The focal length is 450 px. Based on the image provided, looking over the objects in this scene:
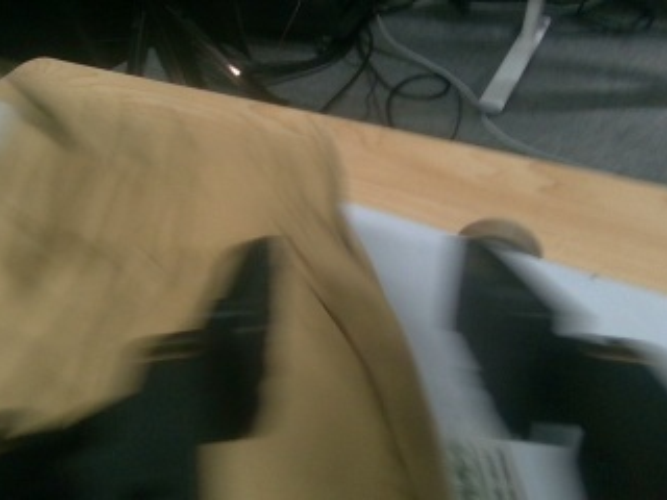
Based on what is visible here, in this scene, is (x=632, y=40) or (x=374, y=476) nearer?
(x=374, y=476)

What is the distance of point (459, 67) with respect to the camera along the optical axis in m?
1.449

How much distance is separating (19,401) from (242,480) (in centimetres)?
13.0

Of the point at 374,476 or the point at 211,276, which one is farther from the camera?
the point at 211,276

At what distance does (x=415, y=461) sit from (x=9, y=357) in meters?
0.218

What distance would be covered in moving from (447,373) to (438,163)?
0.545 ft

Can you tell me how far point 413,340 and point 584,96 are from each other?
1.360 m

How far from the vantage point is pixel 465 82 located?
1.398 meters

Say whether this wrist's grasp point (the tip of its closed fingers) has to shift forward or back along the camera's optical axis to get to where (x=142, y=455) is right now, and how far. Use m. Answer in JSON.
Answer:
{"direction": "back", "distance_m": 0.065}

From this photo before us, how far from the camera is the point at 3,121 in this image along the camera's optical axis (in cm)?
38.9

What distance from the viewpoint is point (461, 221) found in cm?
28.8

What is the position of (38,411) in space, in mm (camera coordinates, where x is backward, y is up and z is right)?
(-218, -80, -145)

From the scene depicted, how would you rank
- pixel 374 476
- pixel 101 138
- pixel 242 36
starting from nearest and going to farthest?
1. pixel 374 476
2. pixel 101 138
3. pixel 242 36

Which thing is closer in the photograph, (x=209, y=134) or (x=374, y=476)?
(x=374, y=476)

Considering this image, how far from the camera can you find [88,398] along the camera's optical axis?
0.718 ft

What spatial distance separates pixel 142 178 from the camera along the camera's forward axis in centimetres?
32.3

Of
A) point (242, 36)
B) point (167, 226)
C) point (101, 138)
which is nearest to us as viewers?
point (167, 226)

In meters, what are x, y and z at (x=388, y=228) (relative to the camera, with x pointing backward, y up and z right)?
(-0.265, 0.013, 0.032)

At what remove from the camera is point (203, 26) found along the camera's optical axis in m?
1.343

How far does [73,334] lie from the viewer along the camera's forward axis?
24.3cm

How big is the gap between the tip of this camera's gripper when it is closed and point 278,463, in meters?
0.112

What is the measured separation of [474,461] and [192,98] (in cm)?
36.9

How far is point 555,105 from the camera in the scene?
50.94 inches

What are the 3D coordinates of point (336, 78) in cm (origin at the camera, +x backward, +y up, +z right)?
(-150.1, 57.0, 1.0)

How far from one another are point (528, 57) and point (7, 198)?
1477mm

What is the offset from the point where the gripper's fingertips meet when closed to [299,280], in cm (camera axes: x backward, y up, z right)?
(-13.2, -1.0, -2.4)

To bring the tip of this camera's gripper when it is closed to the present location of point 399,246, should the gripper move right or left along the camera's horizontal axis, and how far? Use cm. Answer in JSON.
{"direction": "right", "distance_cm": 3.1}
